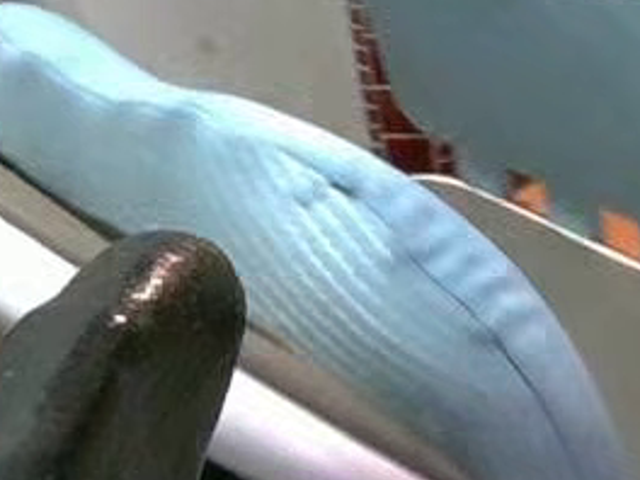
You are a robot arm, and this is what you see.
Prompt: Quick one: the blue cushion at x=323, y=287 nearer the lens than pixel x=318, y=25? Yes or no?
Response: Yes

